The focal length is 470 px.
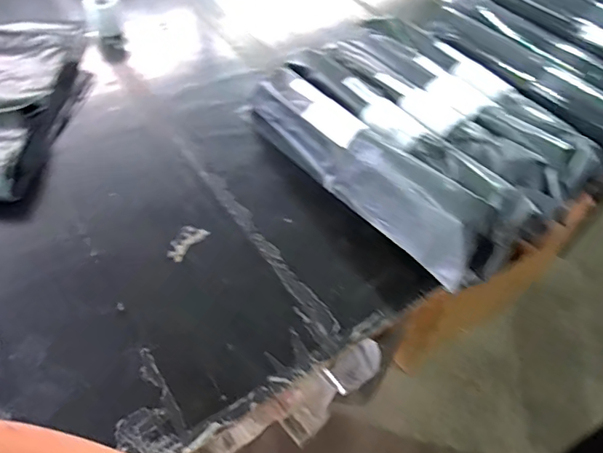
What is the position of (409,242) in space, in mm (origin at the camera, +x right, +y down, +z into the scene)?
(159, 23, 697)

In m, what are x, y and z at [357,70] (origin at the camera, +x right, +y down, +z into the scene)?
(0.104, -0.290, 0.883)

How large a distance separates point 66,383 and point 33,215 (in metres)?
0.287

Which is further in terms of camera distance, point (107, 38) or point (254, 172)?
point (107, 38)

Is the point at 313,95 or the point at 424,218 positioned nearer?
the point at 424,218

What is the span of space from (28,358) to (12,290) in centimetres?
10.8

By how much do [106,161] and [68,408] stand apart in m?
0.409

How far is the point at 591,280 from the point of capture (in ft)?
6.688

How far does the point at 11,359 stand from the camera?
0.574 m

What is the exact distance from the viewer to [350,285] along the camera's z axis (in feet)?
2.204

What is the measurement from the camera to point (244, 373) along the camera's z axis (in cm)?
59.6

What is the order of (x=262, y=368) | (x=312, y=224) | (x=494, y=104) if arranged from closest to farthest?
(x=262, y=368) → (x=312, y=224) → (x=494, y=104)

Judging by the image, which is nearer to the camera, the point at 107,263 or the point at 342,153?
the point at 107,263

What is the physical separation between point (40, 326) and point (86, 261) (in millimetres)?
110

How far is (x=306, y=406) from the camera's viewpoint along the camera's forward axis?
1.102 metres

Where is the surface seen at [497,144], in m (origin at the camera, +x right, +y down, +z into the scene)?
(0.314, -0.131, 0.760)

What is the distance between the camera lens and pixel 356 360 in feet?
3.777

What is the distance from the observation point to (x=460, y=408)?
1.526 metres

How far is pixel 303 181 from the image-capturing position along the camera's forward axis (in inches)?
31.17

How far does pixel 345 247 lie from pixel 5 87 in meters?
0.698

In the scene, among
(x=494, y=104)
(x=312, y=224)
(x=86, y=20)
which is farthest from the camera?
(x=86, y=20)

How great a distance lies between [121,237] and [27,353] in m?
0.198

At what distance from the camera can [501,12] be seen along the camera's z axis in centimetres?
110.2
